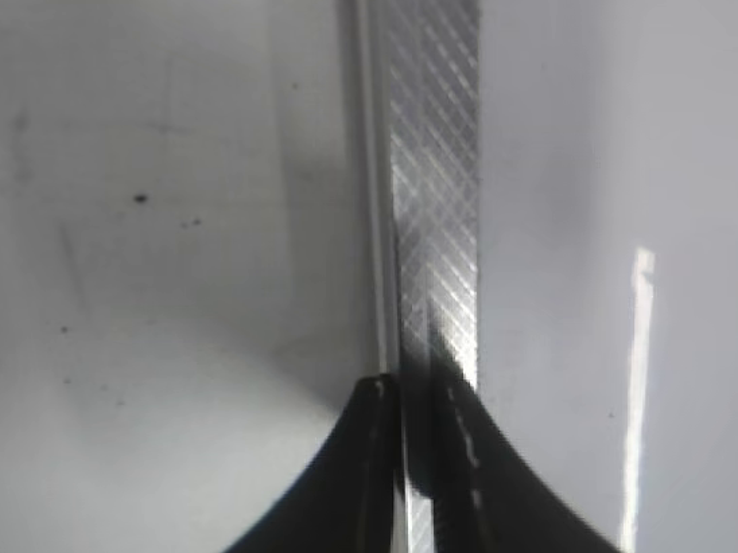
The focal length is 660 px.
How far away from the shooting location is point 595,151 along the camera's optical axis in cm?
11.6

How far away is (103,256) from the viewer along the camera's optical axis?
0.114 meters

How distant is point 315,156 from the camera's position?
0.355 ft

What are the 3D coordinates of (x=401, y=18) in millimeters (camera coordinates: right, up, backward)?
(5, 37, -94)

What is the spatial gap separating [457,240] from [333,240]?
2.2 cm

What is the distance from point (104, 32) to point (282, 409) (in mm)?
74

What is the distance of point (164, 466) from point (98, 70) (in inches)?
2.91

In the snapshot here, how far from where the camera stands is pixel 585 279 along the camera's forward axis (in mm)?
125

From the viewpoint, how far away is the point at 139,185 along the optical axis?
4.38 inches

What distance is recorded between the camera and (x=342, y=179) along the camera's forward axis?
0.364 feet

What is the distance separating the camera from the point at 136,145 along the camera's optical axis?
0.358ft

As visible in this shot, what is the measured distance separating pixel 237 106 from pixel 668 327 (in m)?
0.095

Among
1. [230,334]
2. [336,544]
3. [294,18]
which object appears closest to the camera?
[336,544]

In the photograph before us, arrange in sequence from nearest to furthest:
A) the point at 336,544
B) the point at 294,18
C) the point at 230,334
the point at 336,544, the point at 294,18, the point at 230,334

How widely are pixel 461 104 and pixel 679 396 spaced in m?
0.084

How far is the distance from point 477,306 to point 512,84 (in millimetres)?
37

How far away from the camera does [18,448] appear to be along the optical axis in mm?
123

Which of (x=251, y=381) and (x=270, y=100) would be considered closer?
(x=270, y=100)

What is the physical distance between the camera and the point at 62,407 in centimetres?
12.2

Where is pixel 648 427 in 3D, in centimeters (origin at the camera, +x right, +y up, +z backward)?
(6.0, -3.2, -14.2)

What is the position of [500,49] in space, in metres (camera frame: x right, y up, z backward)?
(0.021, 0.037, -0.106)

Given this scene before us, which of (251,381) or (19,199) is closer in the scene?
(19,199)

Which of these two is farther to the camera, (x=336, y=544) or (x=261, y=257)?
(x=261, y=257)
